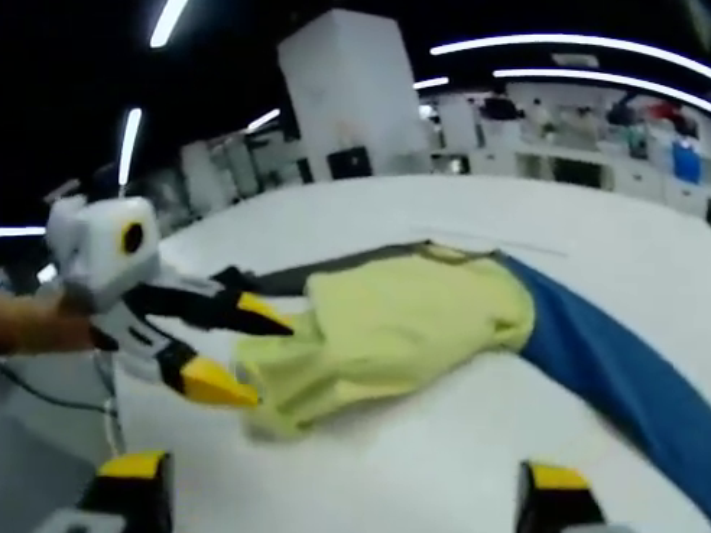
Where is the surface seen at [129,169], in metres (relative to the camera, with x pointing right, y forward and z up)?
(-3.968, 4.176, 1.971)

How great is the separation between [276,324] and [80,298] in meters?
0.156

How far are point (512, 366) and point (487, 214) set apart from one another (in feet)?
1.501

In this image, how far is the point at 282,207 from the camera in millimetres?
1220

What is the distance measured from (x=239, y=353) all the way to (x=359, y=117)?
2891mm

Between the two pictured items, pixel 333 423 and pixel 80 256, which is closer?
pixel 80 256

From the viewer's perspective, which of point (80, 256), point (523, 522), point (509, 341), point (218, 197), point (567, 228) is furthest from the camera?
point (218, 197)

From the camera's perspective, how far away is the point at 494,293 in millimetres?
318

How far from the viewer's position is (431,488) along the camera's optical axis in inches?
5.69

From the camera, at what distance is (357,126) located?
279.3 cm

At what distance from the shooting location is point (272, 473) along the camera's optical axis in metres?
0.174

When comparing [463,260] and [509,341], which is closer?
[509,341]

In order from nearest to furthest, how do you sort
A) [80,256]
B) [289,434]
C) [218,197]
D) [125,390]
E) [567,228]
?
[80,256] < [289,434] < [125,390] < [567,228] < [218,197]

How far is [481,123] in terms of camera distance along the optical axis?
214.4 cm

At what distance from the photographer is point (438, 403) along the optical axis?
0.682 ft

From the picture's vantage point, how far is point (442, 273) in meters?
0.386

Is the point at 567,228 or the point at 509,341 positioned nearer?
the point at 509,341

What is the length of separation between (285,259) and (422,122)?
2.449 m

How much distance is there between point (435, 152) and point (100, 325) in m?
2.735

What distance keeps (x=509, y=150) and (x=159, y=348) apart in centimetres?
246.9

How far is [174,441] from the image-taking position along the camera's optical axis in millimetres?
210

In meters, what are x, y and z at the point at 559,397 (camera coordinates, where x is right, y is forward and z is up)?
(0.161, 0.180, -0.092)

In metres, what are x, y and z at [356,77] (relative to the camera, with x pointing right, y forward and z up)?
(0.034, 2.555, 1.871)
